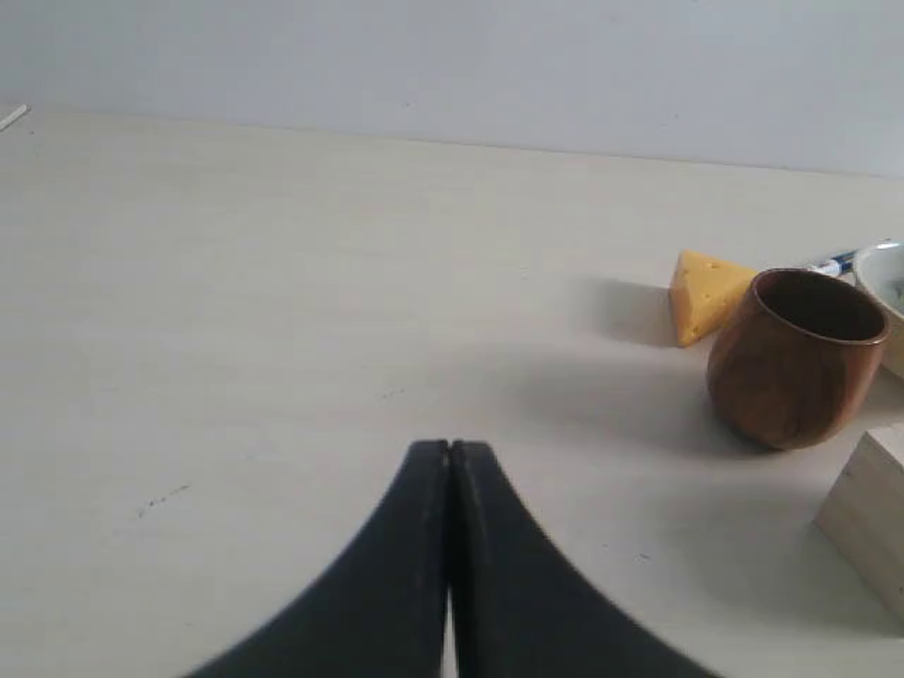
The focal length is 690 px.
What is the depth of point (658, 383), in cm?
40.6
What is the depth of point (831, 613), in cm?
28.7
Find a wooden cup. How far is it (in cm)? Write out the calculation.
Location: (798, 358)
Endpoints: (753, 442), (834, 279)
Size in the image = √((834 - 753)² + (442 - 279)²) = 182 px
Real size ≈ 9.6 cm
Depth = focal length · real size / size in the image = 690 · 9.6 / 182 = 36.4 cm
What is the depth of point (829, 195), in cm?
63.8
